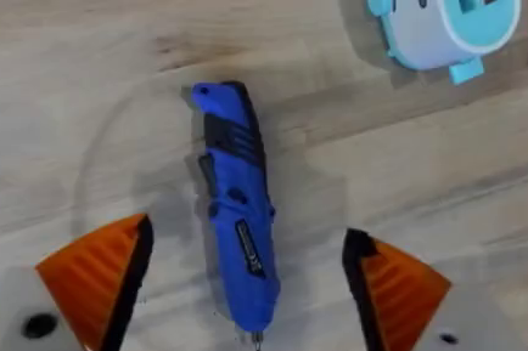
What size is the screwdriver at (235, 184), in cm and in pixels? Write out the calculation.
True size ≈ 22.7 cm
Endpoints: (219, 83), (262, 342)
Size in pixels = √((262 - 219)² + (342 - 83)²) = 263 px
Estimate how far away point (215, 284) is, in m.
0.39
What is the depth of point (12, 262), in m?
0.35
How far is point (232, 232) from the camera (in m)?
0.35
